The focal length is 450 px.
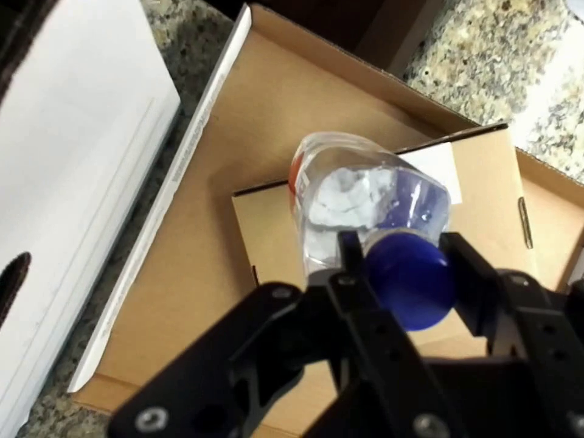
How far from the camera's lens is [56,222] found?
200 millimetres

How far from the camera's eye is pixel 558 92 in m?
0.42

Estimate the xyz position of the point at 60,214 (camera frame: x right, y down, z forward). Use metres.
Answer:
(-0.099, -0.002, 0.200)

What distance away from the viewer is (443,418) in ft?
0.23

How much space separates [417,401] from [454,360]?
27 mm

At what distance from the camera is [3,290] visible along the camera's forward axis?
0.18 m

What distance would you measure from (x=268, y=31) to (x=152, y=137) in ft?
0.45

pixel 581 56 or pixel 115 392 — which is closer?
pixel 115 392

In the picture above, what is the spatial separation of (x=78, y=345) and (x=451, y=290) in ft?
1.09

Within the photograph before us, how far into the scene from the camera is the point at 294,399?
40.3 cm

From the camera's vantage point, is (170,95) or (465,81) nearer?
(170,95)

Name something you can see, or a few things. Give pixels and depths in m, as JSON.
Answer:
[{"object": "open cardboard tray", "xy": [199, 244], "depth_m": 0.378}, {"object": "tan flat cardboard box", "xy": [497, 200], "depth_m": 0.353}, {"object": "speckled counter", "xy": [472, 48], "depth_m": 0.406}, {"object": "blue cap", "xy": [411, 280], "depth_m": 0.148}]

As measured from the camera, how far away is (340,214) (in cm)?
19.3

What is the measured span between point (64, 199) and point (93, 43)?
2.95 inches

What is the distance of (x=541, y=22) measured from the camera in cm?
41.4

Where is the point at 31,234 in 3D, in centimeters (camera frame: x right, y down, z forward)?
(-9.9, 0.6, 17.8)

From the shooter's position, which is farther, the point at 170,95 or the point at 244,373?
the point at 170,95

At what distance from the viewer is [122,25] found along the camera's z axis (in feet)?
0.54
